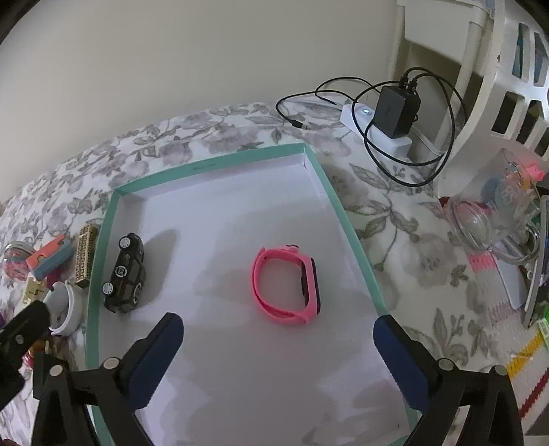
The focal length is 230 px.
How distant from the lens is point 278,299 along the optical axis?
0.570 feet

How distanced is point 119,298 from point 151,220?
0.339 feet

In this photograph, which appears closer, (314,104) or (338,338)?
(338,338)

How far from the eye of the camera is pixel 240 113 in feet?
1.212

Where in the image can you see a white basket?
(514, 97)

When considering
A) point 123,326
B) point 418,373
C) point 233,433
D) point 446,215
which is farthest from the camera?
point 446,215

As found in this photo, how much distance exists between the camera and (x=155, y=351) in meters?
0.072

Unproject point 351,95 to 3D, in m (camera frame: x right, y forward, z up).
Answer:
(0.169, 0.438, 0.291)

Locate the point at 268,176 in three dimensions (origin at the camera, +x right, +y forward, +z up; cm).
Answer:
(-0.7, 25.8, 5.3)

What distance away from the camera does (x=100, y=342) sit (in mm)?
134

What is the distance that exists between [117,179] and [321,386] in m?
0.364

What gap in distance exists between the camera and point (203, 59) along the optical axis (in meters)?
0.341

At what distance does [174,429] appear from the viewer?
107 mm

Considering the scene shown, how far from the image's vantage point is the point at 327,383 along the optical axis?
5.19 inches

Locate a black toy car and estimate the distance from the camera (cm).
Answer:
[125, 273], 16.0 cm

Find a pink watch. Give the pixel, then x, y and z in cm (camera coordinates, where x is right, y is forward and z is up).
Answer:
(287,287), at (1.1, 17.9, -5.2)

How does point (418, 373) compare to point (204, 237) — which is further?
point (204, 237)

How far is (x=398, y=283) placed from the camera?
0.179 meters

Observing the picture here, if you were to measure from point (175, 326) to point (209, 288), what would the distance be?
89 millimetres

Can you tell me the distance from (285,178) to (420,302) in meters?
0.190
